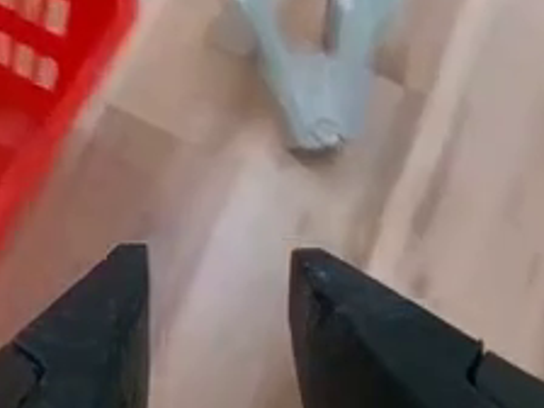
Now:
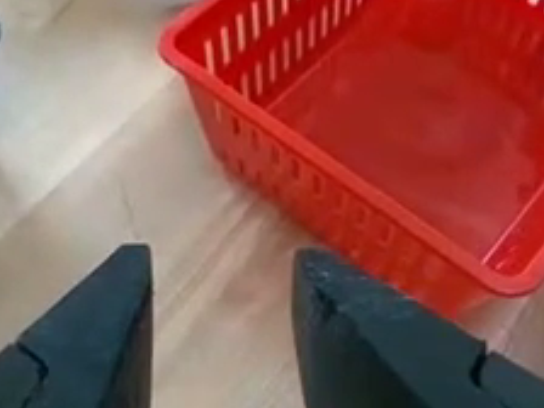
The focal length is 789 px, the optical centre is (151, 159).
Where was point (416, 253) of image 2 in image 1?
out of view
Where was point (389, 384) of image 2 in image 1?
on the gripper
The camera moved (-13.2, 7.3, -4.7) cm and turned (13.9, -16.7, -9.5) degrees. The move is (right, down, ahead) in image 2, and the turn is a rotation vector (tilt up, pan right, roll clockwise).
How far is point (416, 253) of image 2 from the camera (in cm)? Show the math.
In image 1: out of view, so can't triangulate
Estimated depth ≈ 19.8 cm
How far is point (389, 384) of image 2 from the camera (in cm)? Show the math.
In image 1: it moves with the camera, so can't triangulate
Estimated depth ≈ 7.2 cm
